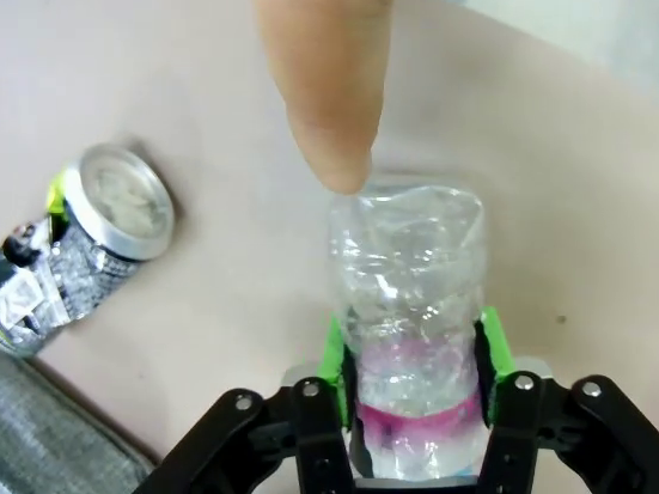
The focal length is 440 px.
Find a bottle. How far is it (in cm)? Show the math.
Location: (409, 249)
Endpoints: (343, 329), (473, 329)
Apparent span = 473 - 343 = 130 px
True span: about 3.9 cm
Depth = focal length * true span / apparent span = 440 * 3.9 / 130 = 13.2 cm
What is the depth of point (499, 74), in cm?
14.9
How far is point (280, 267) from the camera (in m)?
0.169
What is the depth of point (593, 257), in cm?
15.6
